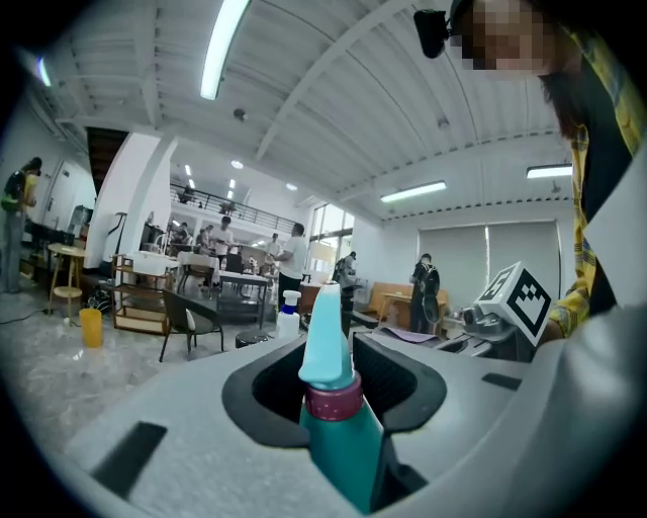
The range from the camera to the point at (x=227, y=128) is 1650 millimetres.
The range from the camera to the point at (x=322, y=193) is 3055 millimetres.
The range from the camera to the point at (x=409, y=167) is 2025 millimetres.
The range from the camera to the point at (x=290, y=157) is 2329 millimetres.
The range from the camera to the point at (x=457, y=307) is 2713 millimetres.
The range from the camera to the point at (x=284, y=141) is 1955 millimetres.
